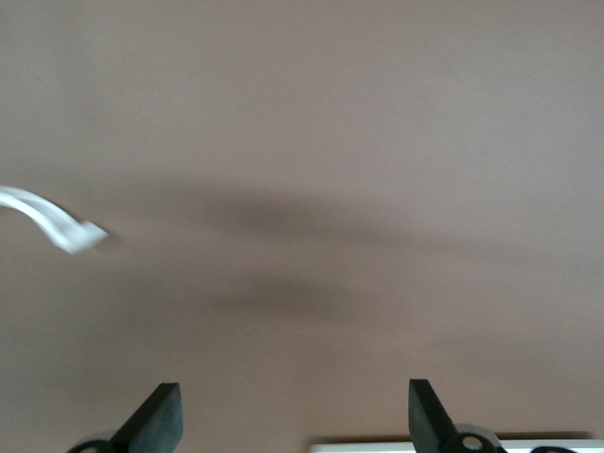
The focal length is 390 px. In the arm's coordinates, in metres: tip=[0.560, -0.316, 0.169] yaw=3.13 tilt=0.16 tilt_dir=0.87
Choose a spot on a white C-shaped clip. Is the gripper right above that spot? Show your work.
White C-shaped clip: at (74, 236)
Going straight down, the gripper lands at: (330, 273)
Offset right in the image: about -0.222 m
Offset up in the image: about 0.035 m
Image right, in the arm's axes = (cos(yaw), sin(yaw)) = (cos(3.13), sin(3.13)) = (-1.000, 0.012)
Image up, in the arm's axes = (-sin(yaw), cos(yaw)) = (-0.012, -1.000)
Move = offset right * image right + offset up * image up = -0.222 * (-1.000, 0.012) + 0.035 * (-0.012, -1.000) = (0.222, -0.038) m
New position = tip + move = (0.560, -0.316) + (0.222, -0.038) = (0.782, -0.354) m
Length of the move = sqrt(0.222^2 + (-0.038)^2) = 0.225 m
Lined up (within 0.02 m)? 0.225 >= 0.02, so no
